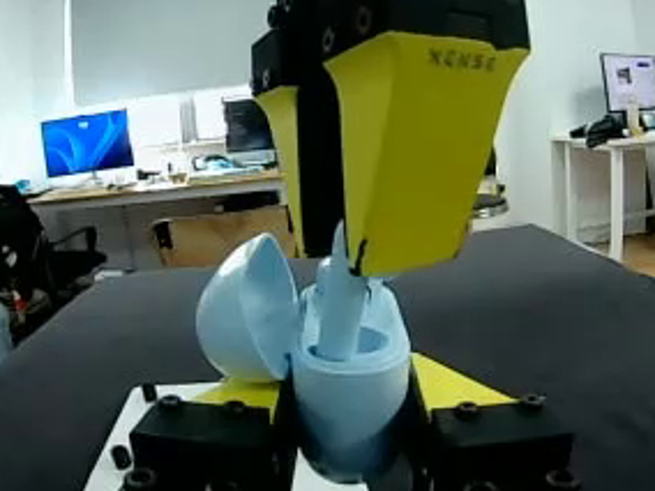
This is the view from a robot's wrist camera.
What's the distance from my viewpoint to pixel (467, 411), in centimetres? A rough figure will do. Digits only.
8
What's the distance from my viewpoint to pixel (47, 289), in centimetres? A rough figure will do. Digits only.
194
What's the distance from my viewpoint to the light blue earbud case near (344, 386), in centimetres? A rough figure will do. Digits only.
9
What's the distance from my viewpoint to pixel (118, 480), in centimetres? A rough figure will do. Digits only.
24
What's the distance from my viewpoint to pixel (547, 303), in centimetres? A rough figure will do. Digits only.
43
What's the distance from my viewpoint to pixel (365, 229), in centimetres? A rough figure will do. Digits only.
7
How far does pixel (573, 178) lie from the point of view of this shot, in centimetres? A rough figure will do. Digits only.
256
